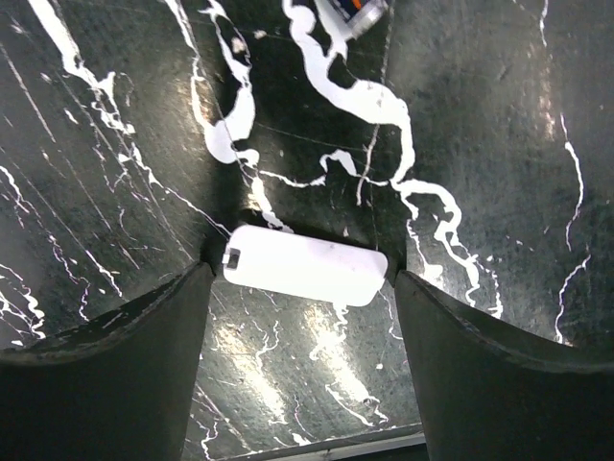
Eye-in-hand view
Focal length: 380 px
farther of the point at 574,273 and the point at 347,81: the point at 574,273
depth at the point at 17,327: 6.8 inches
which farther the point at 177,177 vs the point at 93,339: the point at 177,177
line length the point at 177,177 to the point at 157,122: 0.8 inches
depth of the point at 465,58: 4.3 inches
